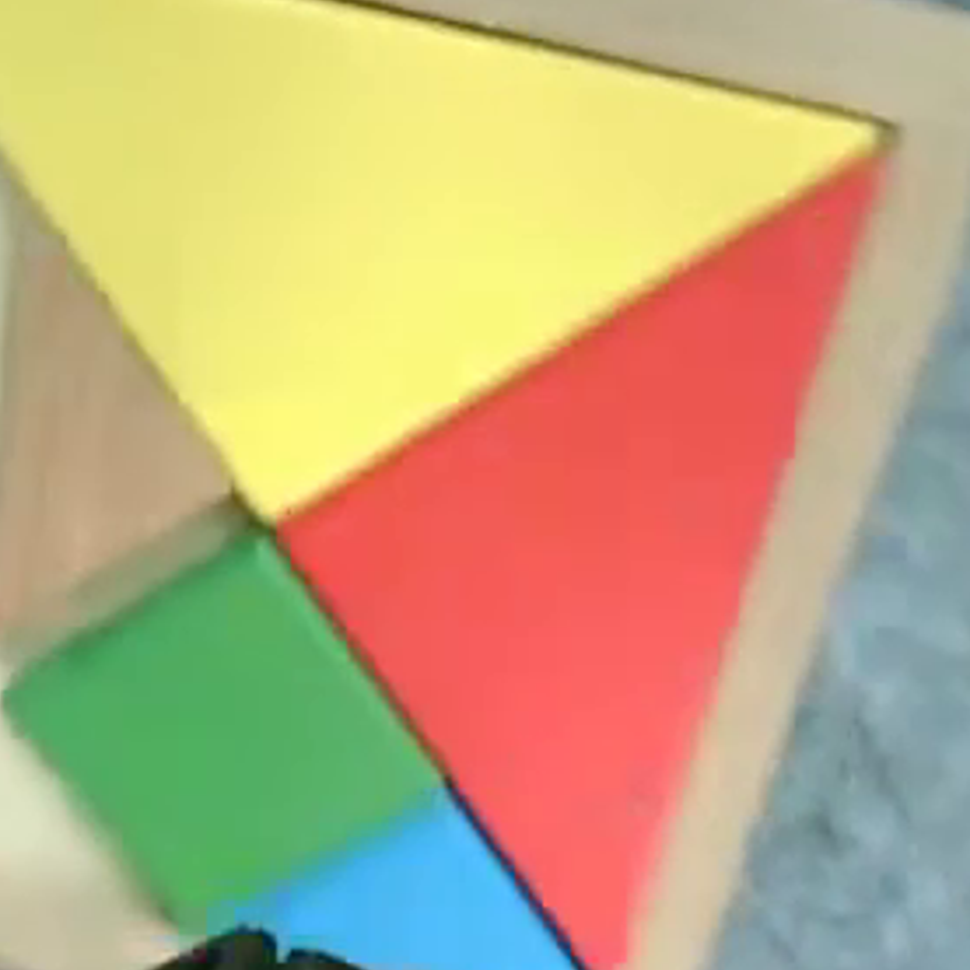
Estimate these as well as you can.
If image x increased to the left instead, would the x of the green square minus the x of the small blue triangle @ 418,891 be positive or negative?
Positive.

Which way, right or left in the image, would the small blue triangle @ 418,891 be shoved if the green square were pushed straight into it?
Right.

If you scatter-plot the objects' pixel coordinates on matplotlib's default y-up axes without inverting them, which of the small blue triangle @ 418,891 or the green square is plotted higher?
The small blue triangle.

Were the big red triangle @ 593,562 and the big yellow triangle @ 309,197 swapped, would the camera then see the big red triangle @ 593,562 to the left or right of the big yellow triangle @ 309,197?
Left.

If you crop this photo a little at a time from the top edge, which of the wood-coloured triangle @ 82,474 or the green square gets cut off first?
The wood-coloured triangle.

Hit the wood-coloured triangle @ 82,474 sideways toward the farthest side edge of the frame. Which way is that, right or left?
Right.

